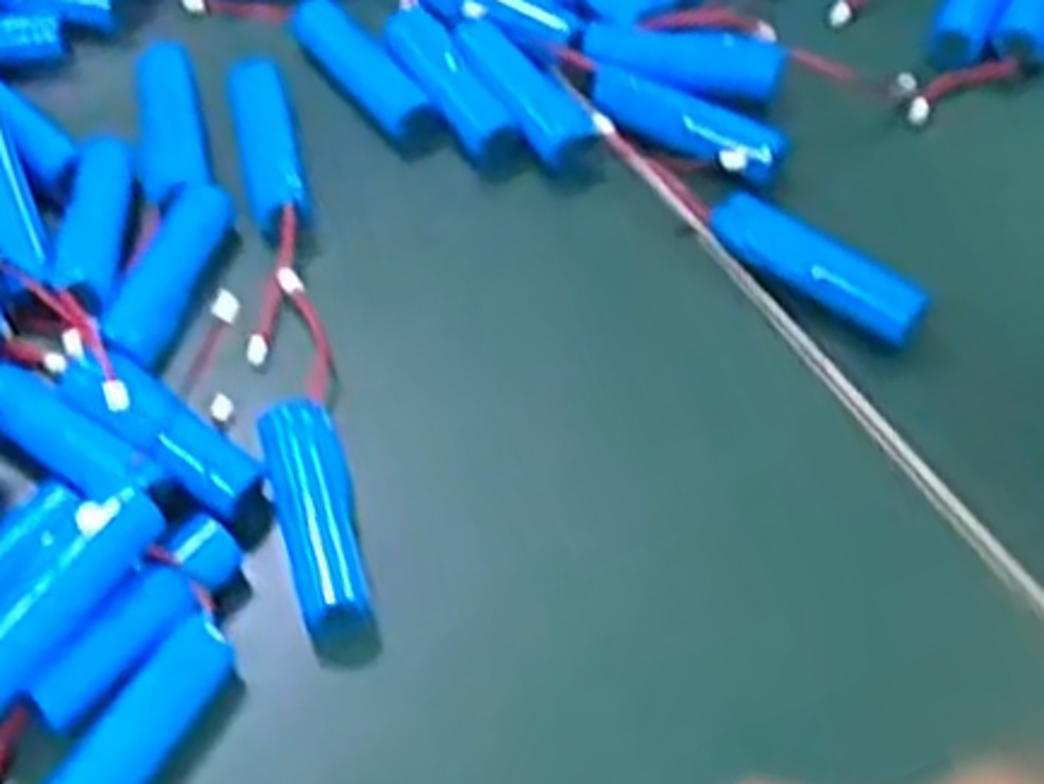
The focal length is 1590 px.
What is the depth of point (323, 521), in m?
0.439
